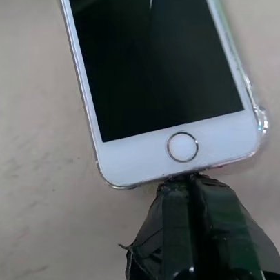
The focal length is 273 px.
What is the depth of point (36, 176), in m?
0.11
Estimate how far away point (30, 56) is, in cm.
11.0
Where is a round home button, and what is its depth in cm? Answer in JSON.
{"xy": [183, 146], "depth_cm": 9.5}
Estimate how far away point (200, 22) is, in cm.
10.4
